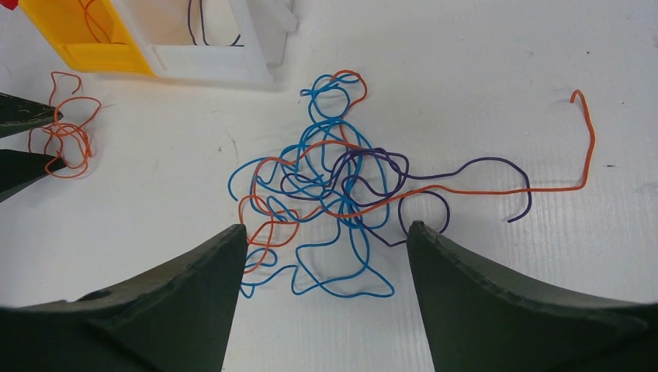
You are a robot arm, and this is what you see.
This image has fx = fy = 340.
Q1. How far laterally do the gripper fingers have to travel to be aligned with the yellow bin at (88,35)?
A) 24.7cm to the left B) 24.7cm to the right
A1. A

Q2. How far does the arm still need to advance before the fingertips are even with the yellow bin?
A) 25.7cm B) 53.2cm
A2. A

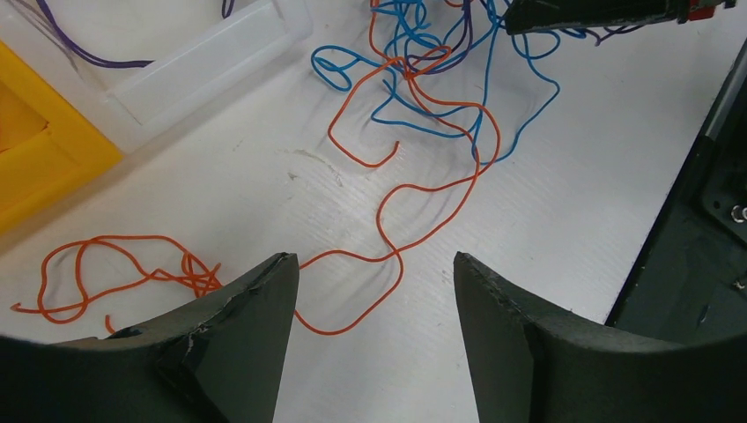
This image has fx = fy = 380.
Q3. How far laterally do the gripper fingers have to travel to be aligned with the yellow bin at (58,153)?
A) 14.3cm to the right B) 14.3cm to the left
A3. B

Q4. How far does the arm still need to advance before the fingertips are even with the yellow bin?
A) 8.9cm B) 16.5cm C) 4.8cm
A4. C

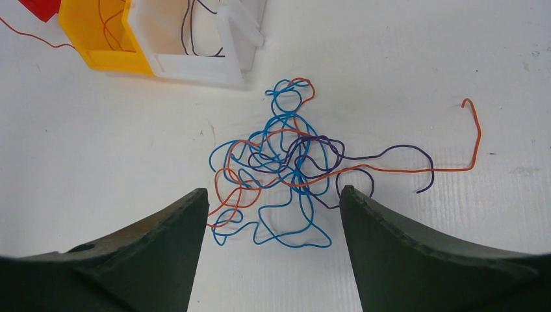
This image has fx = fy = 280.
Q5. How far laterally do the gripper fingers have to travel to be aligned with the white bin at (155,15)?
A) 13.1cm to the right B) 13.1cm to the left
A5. B

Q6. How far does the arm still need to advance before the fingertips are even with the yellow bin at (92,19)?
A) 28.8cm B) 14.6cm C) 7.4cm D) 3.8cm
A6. A

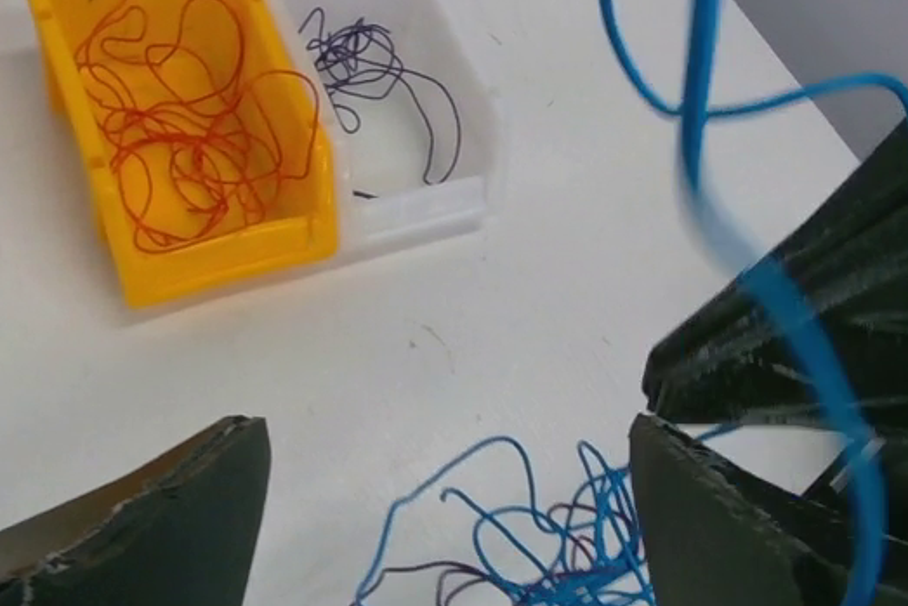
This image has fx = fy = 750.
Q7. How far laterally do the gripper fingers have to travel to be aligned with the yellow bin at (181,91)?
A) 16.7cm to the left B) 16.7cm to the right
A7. A

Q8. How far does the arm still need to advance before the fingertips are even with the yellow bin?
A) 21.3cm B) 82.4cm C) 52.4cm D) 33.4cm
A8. D

